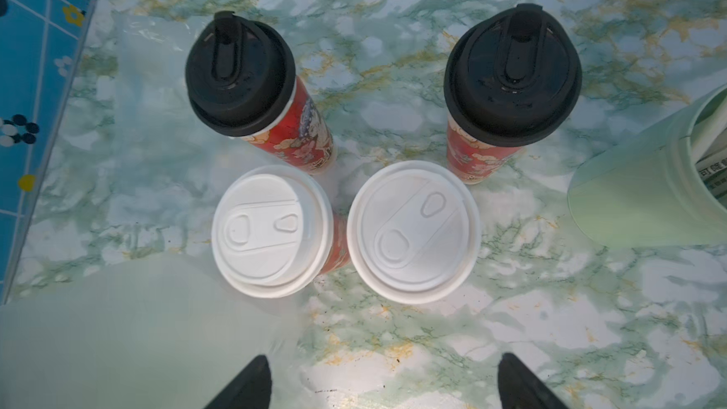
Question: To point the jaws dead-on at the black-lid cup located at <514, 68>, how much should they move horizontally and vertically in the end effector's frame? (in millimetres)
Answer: Right: 87 mm, then up: 85 mm

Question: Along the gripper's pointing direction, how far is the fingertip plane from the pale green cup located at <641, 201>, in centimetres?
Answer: 15.1 cm

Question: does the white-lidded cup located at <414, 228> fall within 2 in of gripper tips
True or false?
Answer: False

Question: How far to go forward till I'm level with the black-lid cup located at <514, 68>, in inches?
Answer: 5.4 in

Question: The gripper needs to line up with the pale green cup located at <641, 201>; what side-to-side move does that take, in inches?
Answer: Right: 8.6 in

